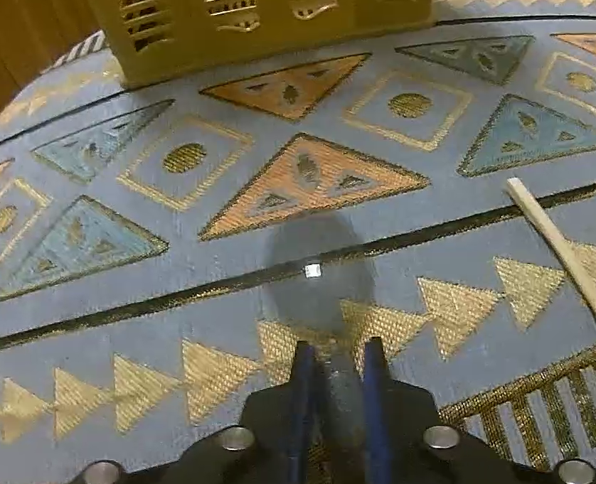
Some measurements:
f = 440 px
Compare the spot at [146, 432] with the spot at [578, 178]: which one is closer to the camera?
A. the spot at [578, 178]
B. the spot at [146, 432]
B. the spot at [146, 432]
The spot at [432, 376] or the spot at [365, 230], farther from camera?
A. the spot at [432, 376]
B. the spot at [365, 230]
B. the spot at [365, 230]
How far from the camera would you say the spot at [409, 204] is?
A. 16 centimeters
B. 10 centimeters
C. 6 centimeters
A. 16 centimeters
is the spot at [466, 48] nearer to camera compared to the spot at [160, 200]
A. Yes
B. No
B. No
